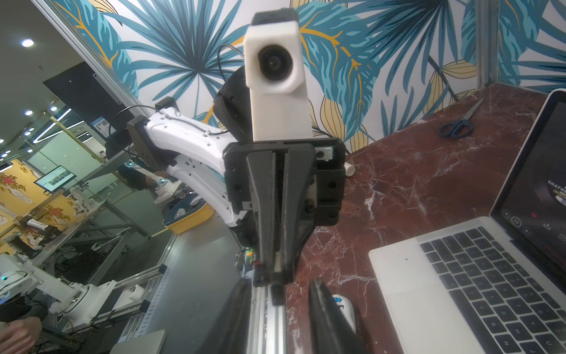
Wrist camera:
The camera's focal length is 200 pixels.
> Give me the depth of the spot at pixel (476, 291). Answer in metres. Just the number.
0.294
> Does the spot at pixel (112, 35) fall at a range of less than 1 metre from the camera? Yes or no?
yes
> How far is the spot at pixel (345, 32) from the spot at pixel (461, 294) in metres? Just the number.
0.608
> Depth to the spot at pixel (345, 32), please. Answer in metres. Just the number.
0.561
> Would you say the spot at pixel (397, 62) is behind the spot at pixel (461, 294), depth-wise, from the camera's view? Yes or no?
yes
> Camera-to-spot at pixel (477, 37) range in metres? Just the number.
0.565
